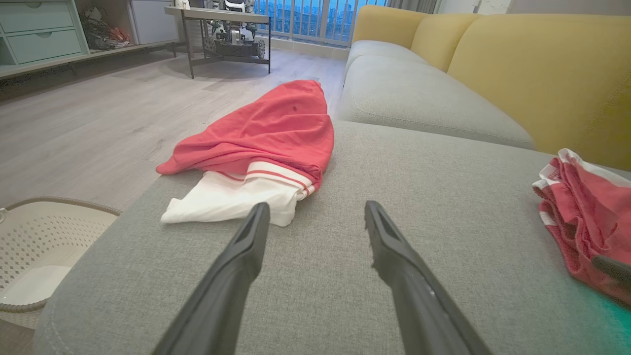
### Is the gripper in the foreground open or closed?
It is open.

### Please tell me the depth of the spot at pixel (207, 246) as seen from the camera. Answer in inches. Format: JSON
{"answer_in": 8.7}

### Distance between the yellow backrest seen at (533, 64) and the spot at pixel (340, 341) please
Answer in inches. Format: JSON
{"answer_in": 40.5}

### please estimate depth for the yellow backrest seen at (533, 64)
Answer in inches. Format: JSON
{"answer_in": 29.9}

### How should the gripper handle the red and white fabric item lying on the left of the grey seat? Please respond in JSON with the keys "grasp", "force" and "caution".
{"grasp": "pinch a raised fold of the fabric between the two fingers", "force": "gentle but firm enough to prevent slipping", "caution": "lift slowly and avoid catching the seat upholstery"}

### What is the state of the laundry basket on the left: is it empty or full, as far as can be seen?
It appears empty.

